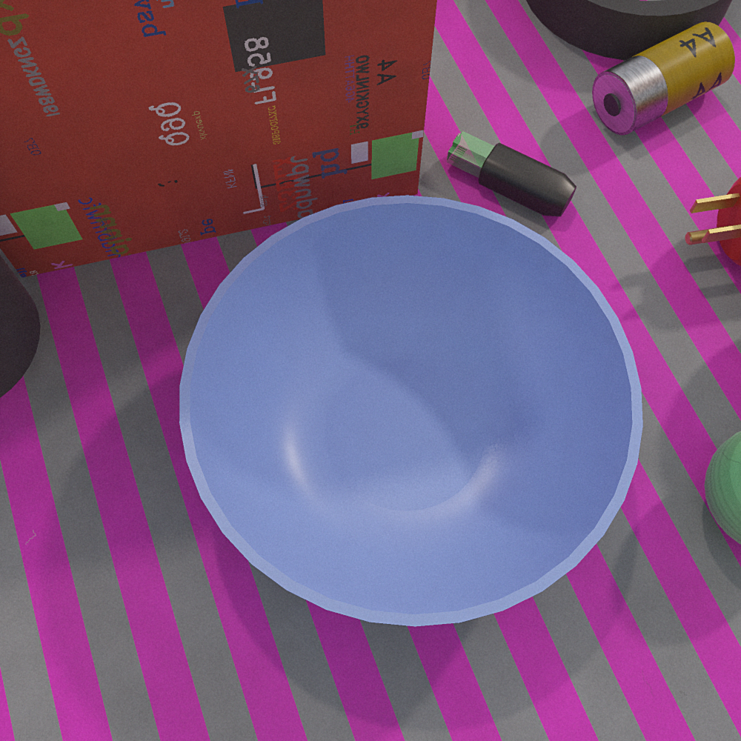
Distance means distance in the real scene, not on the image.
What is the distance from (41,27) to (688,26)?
0.832ft

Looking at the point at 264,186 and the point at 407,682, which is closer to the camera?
the point at 407,682

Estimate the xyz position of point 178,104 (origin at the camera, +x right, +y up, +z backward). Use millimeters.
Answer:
(-57, 79, -249)

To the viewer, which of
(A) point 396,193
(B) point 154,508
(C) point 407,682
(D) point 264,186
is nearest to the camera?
(C) point 407,682

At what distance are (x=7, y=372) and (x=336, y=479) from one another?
4.63 inches

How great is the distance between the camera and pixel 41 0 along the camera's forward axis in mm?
206

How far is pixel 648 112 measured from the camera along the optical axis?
1.047 feet

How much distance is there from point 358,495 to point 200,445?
0.058 m

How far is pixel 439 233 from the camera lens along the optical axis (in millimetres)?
277

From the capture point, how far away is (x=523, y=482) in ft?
0.877

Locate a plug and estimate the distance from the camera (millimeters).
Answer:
(513, 174), 311 millimeters

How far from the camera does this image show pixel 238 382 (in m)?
0.266

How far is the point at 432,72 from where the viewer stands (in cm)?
34.9

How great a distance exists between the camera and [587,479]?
248 millimetres

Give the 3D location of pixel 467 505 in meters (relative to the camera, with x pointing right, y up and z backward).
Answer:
(0.031, -0.044, -0.269)

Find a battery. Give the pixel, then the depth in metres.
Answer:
[663,78], 0.317 metres

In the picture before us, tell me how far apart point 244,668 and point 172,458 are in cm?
7.2

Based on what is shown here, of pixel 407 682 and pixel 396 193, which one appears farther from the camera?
pixel 396 193

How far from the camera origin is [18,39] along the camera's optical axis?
214mm
